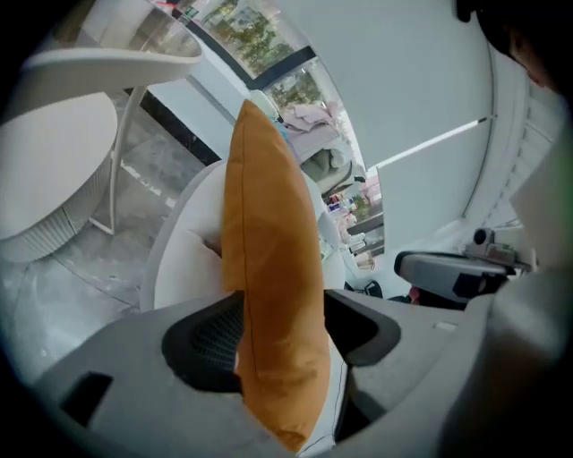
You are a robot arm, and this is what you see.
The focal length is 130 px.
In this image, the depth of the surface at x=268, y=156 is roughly 0.14 m.
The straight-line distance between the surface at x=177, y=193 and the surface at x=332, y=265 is 0.86 m.
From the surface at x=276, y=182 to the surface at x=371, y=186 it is 1.46 m.
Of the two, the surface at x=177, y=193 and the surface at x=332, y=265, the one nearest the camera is the surface at x=177, y=193.
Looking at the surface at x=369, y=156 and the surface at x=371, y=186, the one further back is the surface at x=371, y=186.
